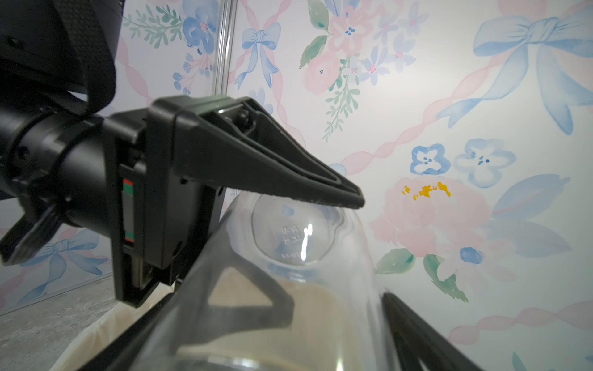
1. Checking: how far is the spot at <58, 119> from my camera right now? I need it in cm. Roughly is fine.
about 10 centimetres
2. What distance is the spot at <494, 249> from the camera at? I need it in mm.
about 346 millimetres
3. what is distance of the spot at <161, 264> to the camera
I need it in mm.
about 93 millimetres
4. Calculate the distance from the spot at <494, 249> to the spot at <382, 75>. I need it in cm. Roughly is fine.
about 35 centimetres
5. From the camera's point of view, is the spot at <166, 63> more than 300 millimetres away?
yes
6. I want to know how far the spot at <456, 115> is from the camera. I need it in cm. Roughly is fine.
about 37 centimetres
